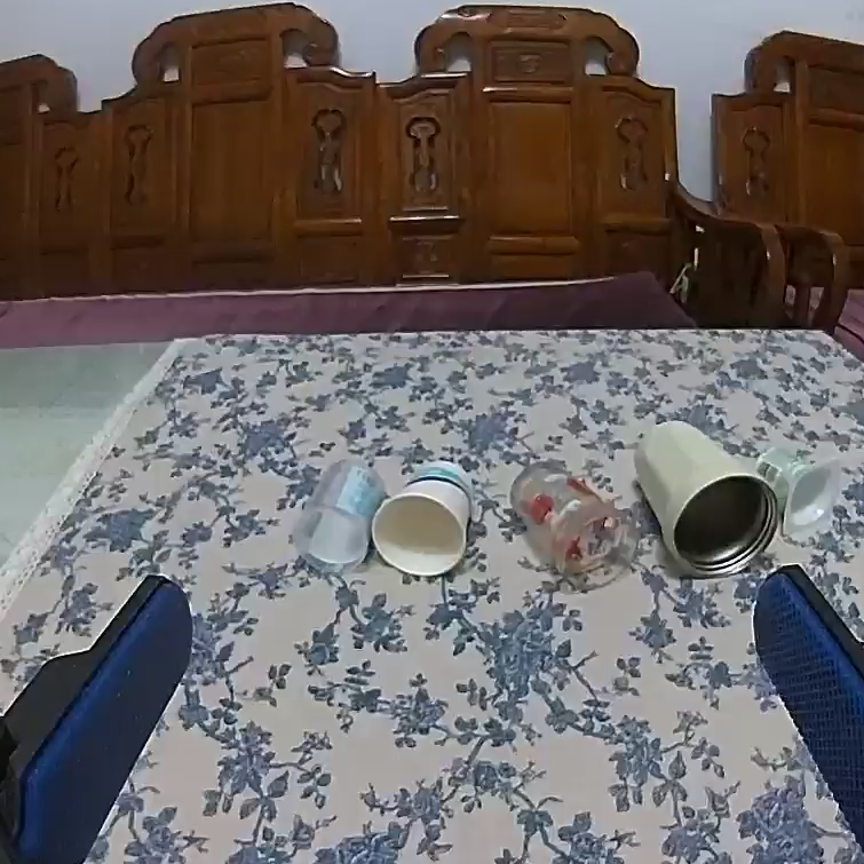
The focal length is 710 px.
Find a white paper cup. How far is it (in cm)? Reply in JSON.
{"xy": [421, 529], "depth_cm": 51.6}
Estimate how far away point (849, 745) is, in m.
0.077
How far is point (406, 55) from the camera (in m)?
1.533
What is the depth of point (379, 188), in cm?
157.2
